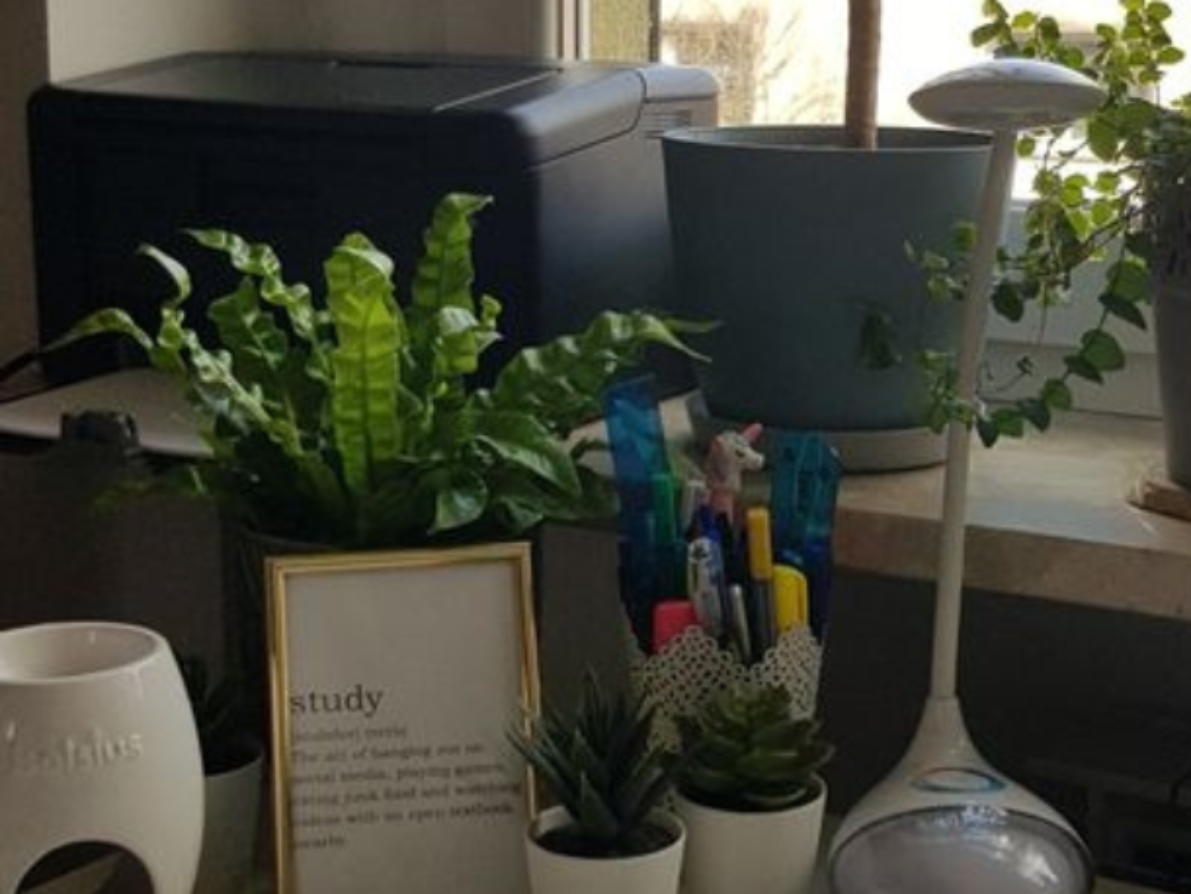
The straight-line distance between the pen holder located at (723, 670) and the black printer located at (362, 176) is 35 cm.
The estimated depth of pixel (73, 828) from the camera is 134 cm.
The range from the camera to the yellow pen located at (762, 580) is 147 cm.
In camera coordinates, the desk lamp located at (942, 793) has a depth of 146 cm.
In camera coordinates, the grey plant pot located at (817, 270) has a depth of 155 cm.
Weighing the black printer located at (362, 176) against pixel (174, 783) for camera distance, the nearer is pixel (174, 783).
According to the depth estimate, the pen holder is 147 cm from the camera.
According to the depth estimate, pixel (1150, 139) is 149 cm from the camera.
